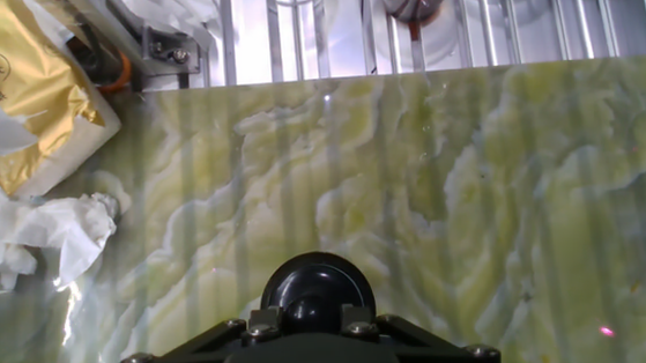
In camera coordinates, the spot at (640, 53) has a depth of 439 millimetres.
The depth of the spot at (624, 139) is 425 millimetres.
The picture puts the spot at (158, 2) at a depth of 409 millimetres.
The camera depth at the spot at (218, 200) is 422 millimetres.
